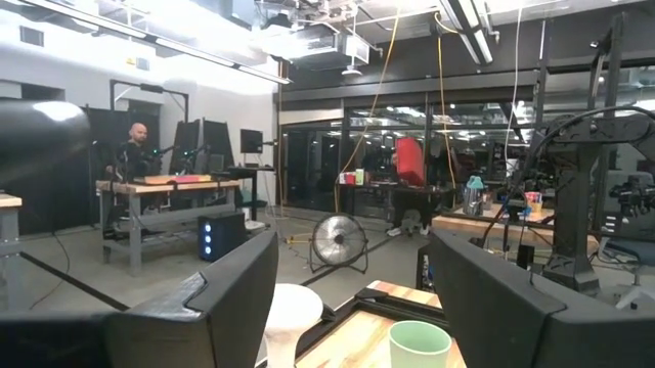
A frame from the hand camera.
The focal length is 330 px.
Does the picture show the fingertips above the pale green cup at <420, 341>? yes
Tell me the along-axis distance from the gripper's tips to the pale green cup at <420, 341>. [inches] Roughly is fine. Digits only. 10
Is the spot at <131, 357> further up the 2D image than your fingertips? no
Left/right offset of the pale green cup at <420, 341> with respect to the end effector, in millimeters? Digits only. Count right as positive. 115
